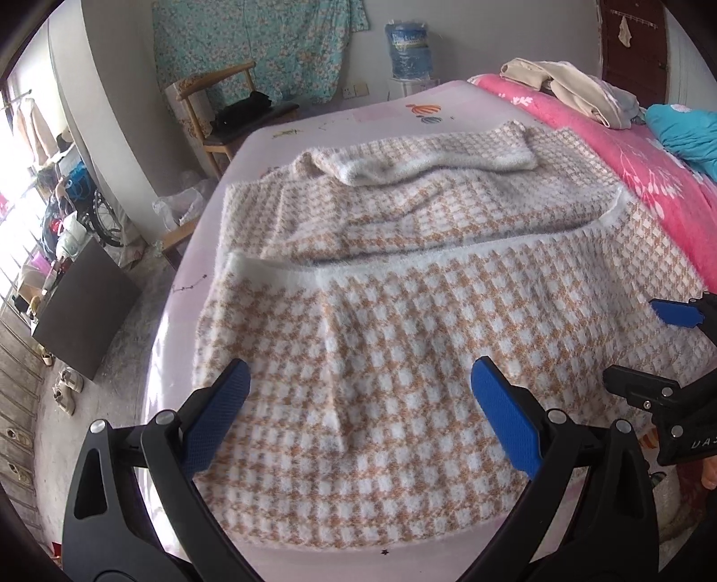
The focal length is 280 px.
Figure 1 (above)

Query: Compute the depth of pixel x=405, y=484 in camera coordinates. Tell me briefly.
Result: I'd say 4.1 inches.
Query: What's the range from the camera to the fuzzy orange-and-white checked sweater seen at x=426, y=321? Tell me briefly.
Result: That's 5.9 inches.
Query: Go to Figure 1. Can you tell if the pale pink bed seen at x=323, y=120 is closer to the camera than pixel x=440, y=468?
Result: No.
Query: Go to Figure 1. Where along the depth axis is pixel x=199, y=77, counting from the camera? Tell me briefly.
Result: The depth is 41.3 inches.
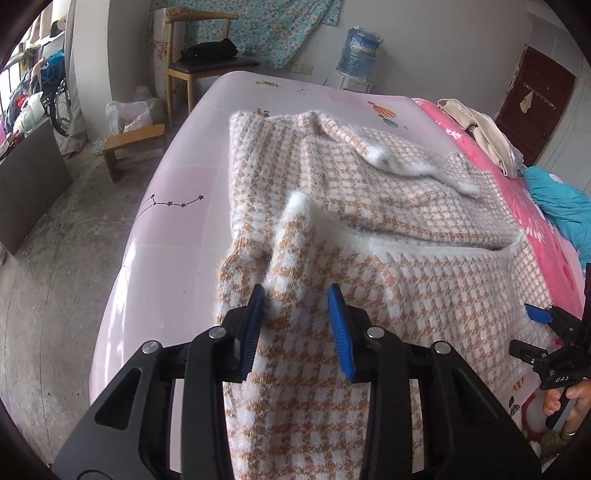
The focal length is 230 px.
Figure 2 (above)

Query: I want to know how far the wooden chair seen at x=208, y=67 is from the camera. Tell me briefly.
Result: It's roughly 33.4 inches from the lens.
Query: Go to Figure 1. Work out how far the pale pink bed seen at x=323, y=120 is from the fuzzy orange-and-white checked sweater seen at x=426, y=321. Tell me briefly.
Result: It comes to 21.7 inches.
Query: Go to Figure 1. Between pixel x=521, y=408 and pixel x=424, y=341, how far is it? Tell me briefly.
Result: ~3.1 inches
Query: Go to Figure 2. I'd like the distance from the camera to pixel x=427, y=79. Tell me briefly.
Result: About 57.1 inches from the camera.
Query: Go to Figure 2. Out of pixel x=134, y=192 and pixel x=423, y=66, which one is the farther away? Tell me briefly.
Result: I'd go with pixel x=423, y=66.
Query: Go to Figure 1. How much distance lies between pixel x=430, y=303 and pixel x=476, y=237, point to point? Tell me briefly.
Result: They're about 2.6 inches apart.
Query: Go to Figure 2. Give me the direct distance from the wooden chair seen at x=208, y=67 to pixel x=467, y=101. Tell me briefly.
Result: Close to 96.7 inches.
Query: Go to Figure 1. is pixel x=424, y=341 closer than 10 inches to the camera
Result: Yes.
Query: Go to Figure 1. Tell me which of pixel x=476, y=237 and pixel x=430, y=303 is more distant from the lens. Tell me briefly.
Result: Probably pixel x=476, y=237.
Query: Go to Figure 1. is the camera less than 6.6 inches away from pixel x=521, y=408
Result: Yes.
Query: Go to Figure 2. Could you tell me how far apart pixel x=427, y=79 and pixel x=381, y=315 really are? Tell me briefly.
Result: That's roughly 89.7 inches.
